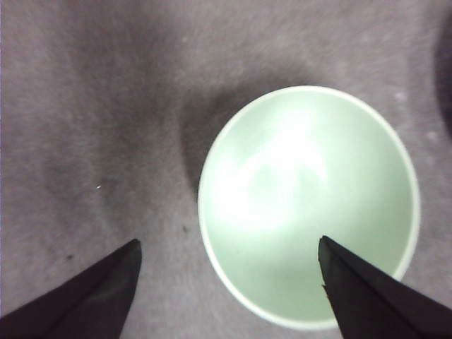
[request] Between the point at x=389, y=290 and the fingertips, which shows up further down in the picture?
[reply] In the picture, the point at x=389, y=290 appears further down.
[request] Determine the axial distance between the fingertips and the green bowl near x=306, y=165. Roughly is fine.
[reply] 5 inches along the approach axis.
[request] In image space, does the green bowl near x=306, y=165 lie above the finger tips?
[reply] Yes.
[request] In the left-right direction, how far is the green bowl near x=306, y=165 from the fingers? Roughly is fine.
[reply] Estimate: 2 inches right.
